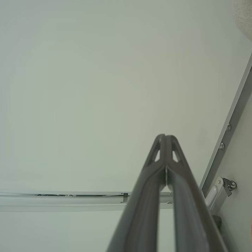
[request] Find the difference in distance from the camera, pixel (x=13, y=239) versus pixel (x=104, y=24). Roughly is fine. Tell me briefly.
[reply] Around 14cm deeper.
[request] How far does pixel (x=131, y=22) lie from the point of view of this shot? Roughly is fine. Tell me briefly.
[reply] Pixel (x=131, y=22) sits about 53cm away.
[request] How much distance lies between pixel (x=13, y=239) and pixel (x=131, y=22), point to point? Roughly is fine. Tell me briefly.
[reply] They're about 86cm apart.
[request] Straight-line distance, pixel (x=104, y=24) to pixel (x=49, y=189)? Roughly is fine. Tell me briefly.
[reply] Approximately 78cm.
[request] how far apart pixel (x=32, y=224) and pixel (x=33, y=194)
Roughly is fine. Tell me briefly.
[reply] Estimated: 21cm.
[request] Please compare pixel (x=33, y=194) and pixel (x=123, y=109) and say which is nearer to the camera. Tell me briefly.
[reply] Pixel (x=123, y=109) is nearer the lens.
[request] Distance of pixel (x=49, y=189) from the lens? Roughly is fine. Tell me briefly.
[reply] Estimated at 92cm.
[request] please estimate depth for pixel (x=32, y=224)
Roughly is fine. Tell me briefly.
[reply] 73cm from the camera.
